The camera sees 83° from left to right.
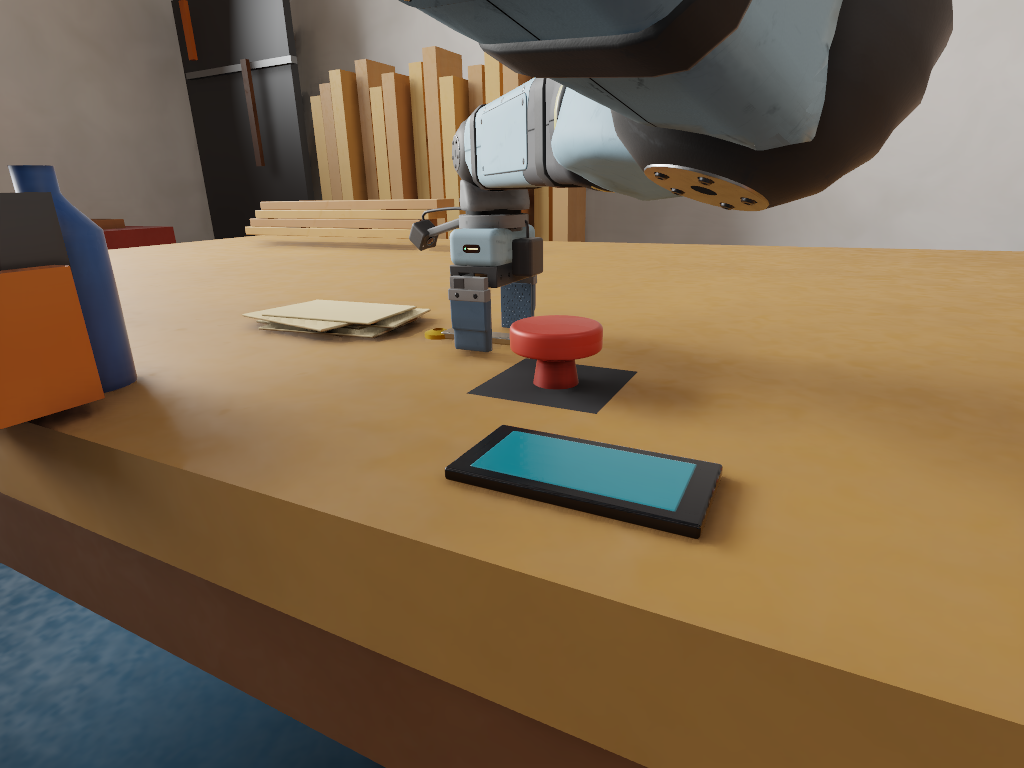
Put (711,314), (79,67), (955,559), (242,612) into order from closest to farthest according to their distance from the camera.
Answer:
(955,559)
(242,612)
(711,314)
(79,67)

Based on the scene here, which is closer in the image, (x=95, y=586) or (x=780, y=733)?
(x=780, y=733)

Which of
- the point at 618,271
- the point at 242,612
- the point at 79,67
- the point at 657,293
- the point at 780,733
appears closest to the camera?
the point at 780,733

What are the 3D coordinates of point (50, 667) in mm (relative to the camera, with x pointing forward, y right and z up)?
(1315, -1057, -649)

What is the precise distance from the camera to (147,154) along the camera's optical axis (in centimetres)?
411.4

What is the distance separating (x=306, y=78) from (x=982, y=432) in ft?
15.413

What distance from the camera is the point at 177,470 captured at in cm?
34.8

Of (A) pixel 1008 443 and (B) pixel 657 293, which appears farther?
(B) pixel 657 293

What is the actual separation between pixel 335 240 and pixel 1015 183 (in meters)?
2.927

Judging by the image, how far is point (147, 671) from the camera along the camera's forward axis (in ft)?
4.259

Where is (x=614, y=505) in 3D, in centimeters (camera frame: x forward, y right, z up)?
(28.0, 5.0, -5.9)

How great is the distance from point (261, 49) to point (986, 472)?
4512mm

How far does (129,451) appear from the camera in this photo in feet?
1.216

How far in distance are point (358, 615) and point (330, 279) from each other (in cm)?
88.3

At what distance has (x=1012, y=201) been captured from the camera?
2572 millimetres

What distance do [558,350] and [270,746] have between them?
111.7cm

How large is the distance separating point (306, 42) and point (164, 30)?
1.060 metres

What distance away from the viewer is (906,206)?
275.2cm

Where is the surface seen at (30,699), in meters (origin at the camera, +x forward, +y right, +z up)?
(1.232, -1.033, -0.677)

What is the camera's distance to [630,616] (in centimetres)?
22.6

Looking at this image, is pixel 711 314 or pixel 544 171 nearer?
pixel 544 171

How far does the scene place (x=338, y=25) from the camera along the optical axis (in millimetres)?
3866

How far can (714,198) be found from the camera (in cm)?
20.5
